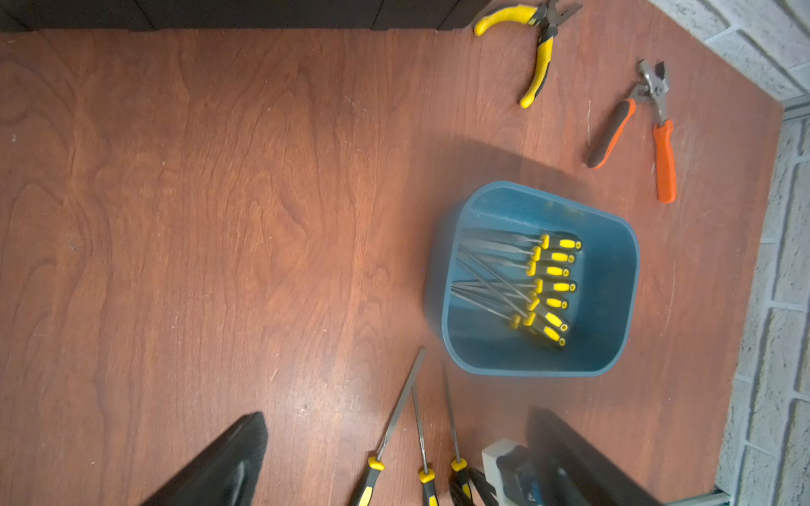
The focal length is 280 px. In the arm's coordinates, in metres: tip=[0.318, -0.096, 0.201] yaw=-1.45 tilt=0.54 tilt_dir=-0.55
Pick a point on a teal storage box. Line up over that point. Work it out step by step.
Teal storage box: at (493, 350)
Spot straight below the gripper: (329, 306)
Gap right in the image ~ 0.165 m
Gap up in the image ~ -0.050 m
Image right, in the arm's axes = (cos(yaw), sin(yaw)) = (cos(-1.45), sin(-1.45)) = (0.121, -0.993)
Image up, in the arm's axes = (-sin(yaw), cos(yaw)) = (0.993, 0.121)
Move = gap right * image right + gap up * image up = 0.165 * (0.121, -0.993) + (-0.050) * (0.993, 0.121) = (-0.030, -0.170) m
Target = tip + move = (0.318, -0.096) + (-0.030, -0.170) = (0.288, -0.266) m
Length of the move = sqrt((-0.030)**2 + (-0.170)**2) = 0.173 m
Already lined up (within 0.02 m)? 0.173 >= 0.02, so no
